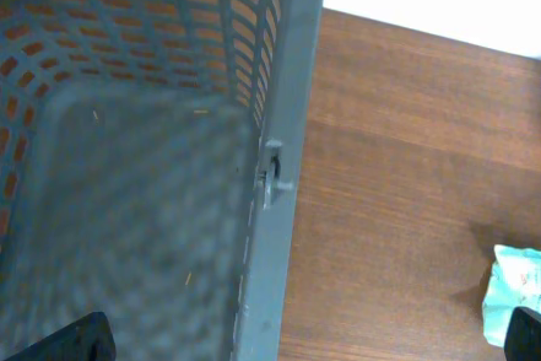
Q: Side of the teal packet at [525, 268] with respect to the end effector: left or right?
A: right
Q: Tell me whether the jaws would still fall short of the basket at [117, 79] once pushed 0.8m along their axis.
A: No
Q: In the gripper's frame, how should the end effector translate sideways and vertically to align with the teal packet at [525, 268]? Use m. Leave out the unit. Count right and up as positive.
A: [0.235, -0.197]
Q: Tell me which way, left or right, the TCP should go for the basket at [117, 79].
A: left
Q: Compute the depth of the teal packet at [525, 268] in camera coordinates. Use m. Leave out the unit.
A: 0.437
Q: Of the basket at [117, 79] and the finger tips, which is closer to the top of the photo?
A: The basket at [117, 79]
